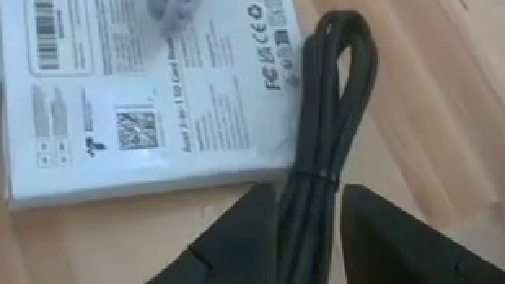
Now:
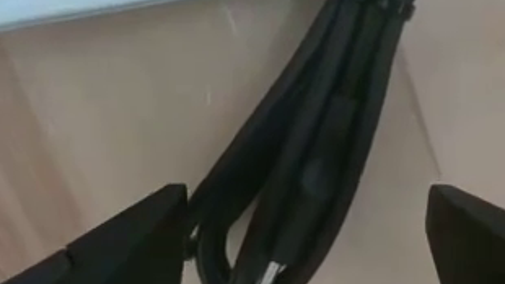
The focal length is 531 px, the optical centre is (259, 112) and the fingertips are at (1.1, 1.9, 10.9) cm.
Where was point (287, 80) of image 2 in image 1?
[276, 220]
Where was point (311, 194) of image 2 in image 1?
out of view
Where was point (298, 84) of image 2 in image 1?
[283, 223]
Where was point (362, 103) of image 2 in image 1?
[321, 238]
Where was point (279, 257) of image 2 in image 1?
out of view
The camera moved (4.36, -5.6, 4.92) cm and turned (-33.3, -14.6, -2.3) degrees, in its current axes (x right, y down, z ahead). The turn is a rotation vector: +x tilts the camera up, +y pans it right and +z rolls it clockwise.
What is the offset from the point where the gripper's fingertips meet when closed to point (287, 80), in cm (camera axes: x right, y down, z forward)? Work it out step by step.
In image 1: (276, 220)
Lens distortion: small
With the camera's turn undone = (276, 220) rotated by (33.3, 14.6, 2.3) degrees = (427, -101)
Parallax in y = -101 - 80 = -181 px
Pixels from centre = -101 - 112 = -213 px
Depth = (focal length * move down - pixels from centre * move ahead) / parallax = (531 * (-5.6) - (-213) * 4.92) / (-181) = (-2973.6 - (-1047.96)) / (-181) = -1925.64 / (-181) = 10.6 cm
Right of the camera = (x - centre x) * depth / focal length = (287 - 259) * 10.6 / 531 = 0.6 cm
Down from the camera = (y - centre y) * depth / focal length = (80 - 112) * 10.6 / 531 = -0.6 cm
Offset = (right, down, depth) - fingertips = (0.6, -0.6, 10.6) - (1.1, 1.9, 10.9) = (-0.5, -2.5, -0.3) cm
If I closed now, would that point be between the fingertips? no
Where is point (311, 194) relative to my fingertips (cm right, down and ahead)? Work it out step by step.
In image 1: out of view, so can't triangulate
Estimated depth ~ 11.3 cm
Right of the camera = (x - centre x) * depth / focal length = (311 - 259) * 11.3 / 531 = 1.1 cm
Down from the camera = (y - centre y) * depth / focal length = (194 - 112) * 11.3 / 531 = 1.7 cm
Offset = (right, down, depth) - fingertips = (1.1, 1.7, 11.3) - (1.1, 1.9, 10.9) = (0.0, -0.2, 0.4) cm
If I closed now, would that point be between the fingertips? yes
